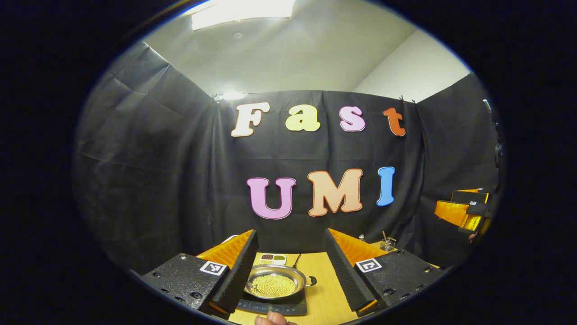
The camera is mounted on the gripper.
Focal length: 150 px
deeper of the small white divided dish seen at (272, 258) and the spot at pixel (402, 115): the spot at pixel (402, 115)
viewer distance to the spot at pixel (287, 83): 227.5 centimeters
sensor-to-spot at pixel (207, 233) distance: 75.9 centimeters
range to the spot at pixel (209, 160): 92.9 centimeters
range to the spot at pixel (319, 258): 68.0 centimeters
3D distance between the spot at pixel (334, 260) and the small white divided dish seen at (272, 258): 78.9 centimeters
